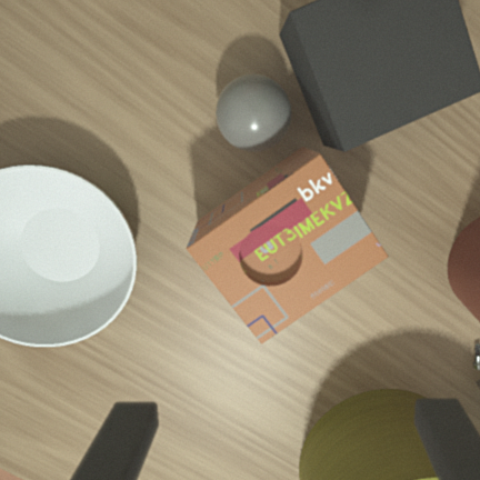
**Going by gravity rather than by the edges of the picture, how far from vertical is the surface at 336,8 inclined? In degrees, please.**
90 degrees.

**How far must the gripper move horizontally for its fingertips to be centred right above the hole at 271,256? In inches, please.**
0.2 inches.

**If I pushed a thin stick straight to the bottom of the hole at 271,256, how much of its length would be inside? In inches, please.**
0.3 inches.

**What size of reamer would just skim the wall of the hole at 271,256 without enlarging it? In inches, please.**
1.3 inches.

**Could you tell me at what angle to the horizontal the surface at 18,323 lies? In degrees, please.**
59 degrees.

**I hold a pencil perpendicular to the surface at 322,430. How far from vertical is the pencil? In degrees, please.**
90 degrees.

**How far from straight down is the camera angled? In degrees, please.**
14 degrees.

